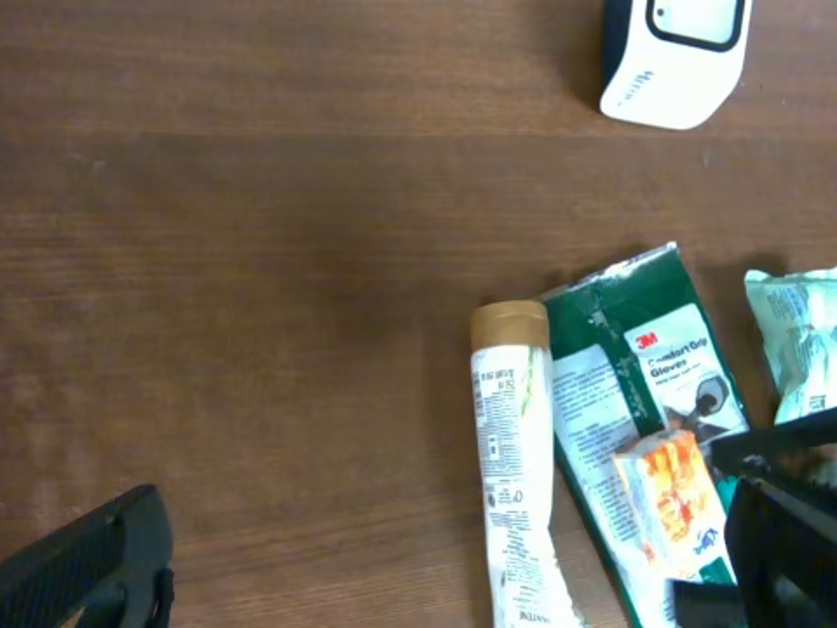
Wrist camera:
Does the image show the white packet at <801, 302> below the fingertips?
No.

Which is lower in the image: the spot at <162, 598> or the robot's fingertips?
The spot at <162, 598>.

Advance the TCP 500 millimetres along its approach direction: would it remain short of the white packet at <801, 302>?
No.

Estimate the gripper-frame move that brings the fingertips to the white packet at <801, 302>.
9.3 inches to the right, 3.5 inches down and 10.9 inches forward.

